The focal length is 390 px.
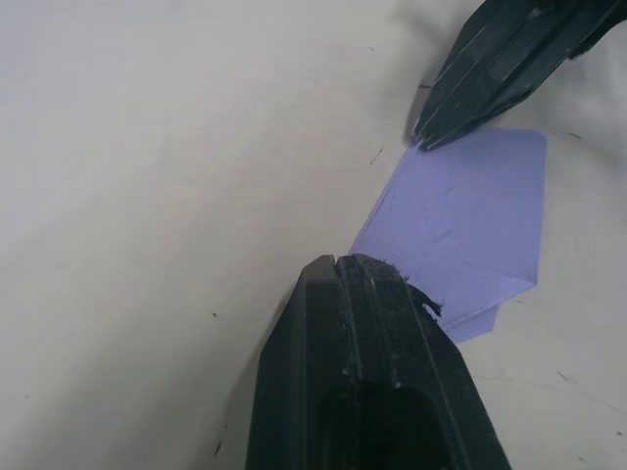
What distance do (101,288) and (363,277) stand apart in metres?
0.064

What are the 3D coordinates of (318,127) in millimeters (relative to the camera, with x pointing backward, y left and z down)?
(-125, -2, -35)

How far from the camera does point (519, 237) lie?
11.1cm

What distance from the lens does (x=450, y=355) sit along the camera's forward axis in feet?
0.207

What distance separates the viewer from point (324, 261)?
8.2cm

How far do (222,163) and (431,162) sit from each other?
6.4 centimetres

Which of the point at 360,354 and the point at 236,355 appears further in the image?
the point at 236,355

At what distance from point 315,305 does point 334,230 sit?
0.140 ft

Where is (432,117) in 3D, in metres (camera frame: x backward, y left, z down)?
(-0.117, -0.036, -0.036)

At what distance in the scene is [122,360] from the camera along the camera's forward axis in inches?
3.30

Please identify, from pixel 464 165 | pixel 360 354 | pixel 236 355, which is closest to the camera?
pixel 360 354

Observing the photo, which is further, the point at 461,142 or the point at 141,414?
the point at 461,142

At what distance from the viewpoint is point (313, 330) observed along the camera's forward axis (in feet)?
0.207

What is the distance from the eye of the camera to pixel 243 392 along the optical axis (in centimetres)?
8.4

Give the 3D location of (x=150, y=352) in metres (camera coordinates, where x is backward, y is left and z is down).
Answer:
(-0.086, 0.037, 0.026)

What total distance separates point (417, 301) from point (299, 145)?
0.068 meters

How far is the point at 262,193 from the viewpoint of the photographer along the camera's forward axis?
0.110m

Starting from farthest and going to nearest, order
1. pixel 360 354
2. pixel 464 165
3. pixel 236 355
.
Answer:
1. pixel 464 165
2. pixel 236 355
3. pixel 360 354

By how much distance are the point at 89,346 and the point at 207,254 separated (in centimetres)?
3.3

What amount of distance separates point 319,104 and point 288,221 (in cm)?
4.7

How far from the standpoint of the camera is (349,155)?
0.399ft

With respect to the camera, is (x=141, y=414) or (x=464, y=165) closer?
(x=141, y=414)

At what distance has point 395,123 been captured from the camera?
13.0 centimetres
